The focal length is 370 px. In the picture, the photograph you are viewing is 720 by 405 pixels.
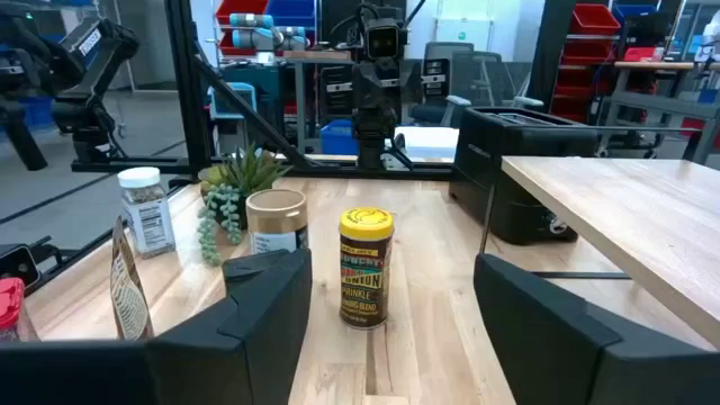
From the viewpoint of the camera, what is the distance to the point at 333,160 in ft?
2.723

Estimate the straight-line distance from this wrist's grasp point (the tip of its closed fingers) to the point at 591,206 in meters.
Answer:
0.215

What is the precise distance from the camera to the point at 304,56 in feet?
7.911

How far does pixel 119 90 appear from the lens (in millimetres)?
5233

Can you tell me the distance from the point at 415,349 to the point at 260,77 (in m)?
2.466

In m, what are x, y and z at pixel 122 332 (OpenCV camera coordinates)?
(-0.173, 0.091, 0.261)

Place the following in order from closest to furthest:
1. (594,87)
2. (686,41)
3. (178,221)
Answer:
(178,221) → (686,41) → (594,87)

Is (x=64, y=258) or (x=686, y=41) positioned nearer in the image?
(x=64, y=258)

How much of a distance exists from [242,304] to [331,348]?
0.278 metres

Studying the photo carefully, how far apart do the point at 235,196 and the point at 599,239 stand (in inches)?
16.40

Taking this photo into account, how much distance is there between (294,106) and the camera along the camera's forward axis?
3.257 m

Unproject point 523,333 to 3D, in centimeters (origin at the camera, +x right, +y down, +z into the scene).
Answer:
(3.6, 2.8, 8.1)

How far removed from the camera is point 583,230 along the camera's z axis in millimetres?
237

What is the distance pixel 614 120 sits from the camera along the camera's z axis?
383.5 cm

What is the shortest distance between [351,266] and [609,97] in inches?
178.51

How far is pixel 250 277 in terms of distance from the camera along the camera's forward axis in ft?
0.945

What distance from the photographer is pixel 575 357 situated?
0.065 metres

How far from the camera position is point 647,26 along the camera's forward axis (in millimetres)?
3499

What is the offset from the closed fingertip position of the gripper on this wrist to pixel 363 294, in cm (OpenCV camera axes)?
(-0.9, 6.3, 22.6)

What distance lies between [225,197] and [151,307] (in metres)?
0.169

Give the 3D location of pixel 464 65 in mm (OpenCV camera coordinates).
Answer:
(998, -1368, 3561)

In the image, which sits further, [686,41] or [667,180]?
[686,41]

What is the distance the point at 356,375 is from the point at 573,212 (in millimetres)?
207

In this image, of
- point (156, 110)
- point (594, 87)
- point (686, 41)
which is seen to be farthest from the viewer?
point (156, 110)

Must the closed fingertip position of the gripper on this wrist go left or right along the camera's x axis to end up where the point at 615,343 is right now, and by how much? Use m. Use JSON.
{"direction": "right", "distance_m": 0.031}

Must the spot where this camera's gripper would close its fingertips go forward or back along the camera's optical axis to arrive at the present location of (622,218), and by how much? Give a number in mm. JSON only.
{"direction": "forward", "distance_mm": 129}
